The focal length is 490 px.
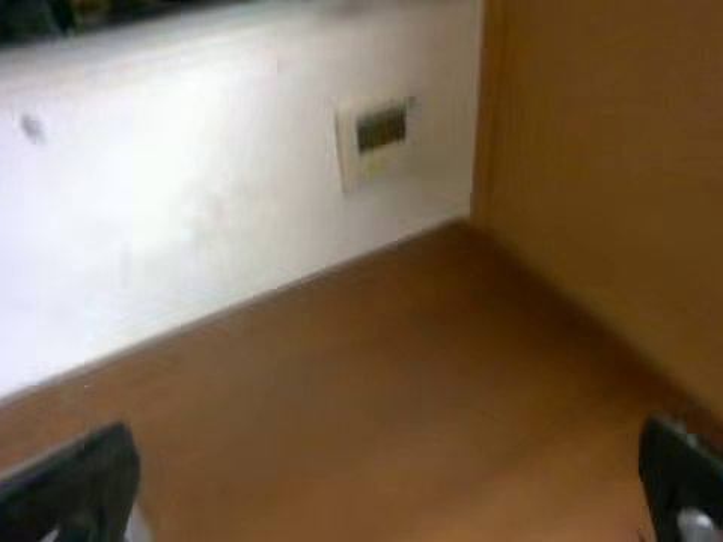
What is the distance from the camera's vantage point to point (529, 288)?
0.740 metres

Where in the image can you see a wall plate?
(377, 134)

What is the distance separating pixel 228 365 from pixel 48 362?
0.242m

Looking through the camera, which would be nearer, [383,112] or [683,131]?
[683,131]

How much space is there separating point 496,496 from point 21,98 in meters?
0.636

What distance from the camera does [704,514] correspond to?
0.246 ft

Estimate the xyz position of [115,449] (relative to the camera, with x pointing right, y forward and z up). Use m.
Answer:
(-0.044, 0.088, -0.032)

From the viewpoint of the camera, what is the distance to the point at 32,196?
54.3 centimetres

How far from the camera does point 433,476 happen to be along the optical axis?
21.20 inches

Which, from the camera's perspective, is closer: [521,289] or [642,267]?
[642,267]

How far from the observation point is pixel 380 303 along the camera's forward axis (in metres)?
0.744

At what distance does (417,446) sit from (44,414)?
0.487 meters

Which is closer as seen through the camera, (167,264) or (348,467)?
(348,467)

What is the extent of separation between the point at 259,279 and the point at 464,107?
42.1cm

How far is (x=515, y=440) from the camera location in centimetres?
56.2

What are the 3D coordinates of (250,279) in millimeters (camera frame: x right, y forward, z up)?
(-170, 757, -13)

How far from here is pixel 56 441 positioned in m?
0.612

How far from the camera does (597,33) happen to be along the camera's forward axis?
550mm
